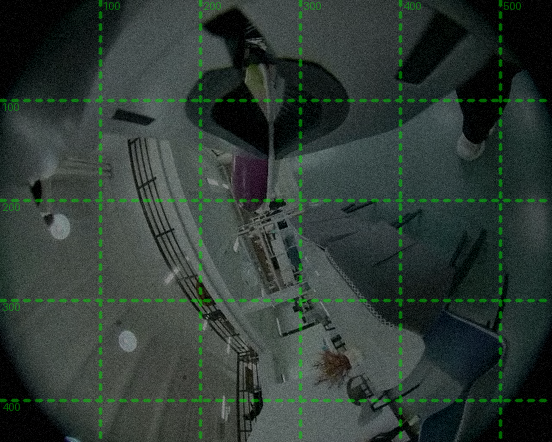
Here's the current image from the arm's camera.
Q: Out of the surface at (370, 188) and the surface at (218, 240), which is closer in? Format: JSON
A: {"value": "surface at (370, 188)"}
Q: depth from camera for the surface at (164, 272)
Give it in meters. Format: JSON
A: {"value_m": 4.67}
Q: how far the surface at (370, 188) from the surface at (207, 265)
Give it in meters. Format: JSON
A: {"value_m": 3.56}
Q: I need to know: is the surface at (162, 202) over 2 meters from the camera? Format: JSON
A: {"value": true}
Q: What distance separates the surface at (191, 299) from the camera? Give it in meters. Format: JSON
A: {"value_m": 3.38}
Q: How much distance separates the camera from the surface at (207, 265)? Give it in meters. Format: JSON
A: {"value_m": 3.02}
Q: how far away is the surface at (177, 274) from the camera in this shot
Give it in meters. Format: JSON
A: {"value_m": 3.24}
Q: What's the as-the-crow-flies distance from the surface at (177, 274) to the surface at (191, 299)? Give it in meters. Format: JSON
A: {"value_m": 0.94}
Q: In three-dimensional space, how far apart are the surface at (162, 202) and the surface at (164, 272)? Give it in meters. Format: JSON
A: {"value_m": 3.99}
